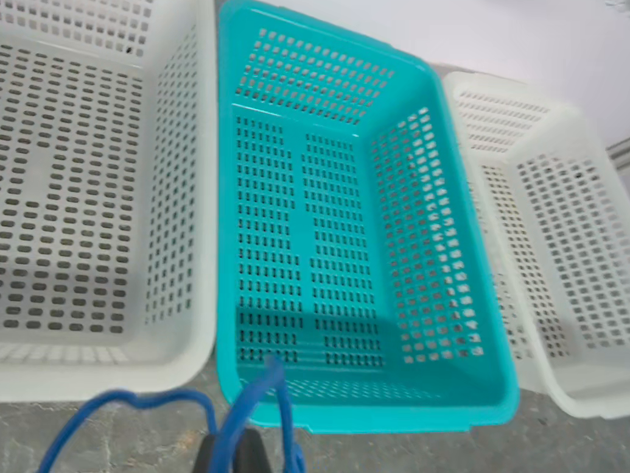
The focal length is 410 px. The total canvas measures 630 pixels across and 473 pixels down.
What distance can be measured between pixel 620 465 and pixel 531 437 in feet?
0.468

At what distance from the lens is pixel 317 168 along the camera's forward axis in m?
0.494

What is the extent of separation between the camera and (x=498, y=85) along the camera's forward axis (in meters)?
0.554

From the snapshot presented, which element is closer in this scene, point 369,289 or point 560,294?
point 369,289

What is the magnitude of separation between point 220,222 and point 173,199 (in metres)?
0.061

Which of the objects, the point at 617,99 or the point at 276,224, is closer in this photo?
the point at 276,224

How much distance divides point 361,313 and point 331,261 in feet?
0.193

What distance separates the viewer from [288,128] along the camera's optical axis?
0.493m

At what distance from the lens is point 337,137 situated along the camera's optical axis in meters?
0.530

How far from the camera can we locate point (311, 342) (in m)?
0.412

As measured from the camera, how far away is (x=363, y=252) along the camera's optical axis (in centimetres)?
48.7

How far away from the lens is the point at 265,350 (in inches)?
15.06

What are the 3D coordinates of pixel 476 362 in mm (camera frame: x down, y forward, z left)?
(101, 400, -133)

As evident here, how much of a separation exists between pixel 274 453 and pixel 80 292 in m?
0.210

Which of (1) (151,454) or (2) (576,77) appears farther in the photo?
(2) (576,77)

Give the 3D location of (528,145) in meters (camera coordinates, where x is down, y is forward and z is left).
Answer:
(-0.123, 0.667, -0.293)

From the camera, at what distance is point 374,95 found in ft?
1.656
